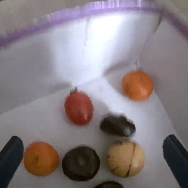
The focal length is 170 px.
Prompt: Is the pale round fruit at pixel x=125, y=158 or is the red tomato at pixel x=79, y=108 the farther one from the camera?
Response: Farther: the red tomato

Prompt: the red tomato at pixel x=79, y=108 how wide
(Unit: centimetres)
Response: I'd put it at 3.3 centimetres.

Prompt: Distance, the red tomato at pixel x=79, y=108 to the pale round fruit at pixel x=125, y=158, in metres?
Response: Around 0.075 metres, point to point.

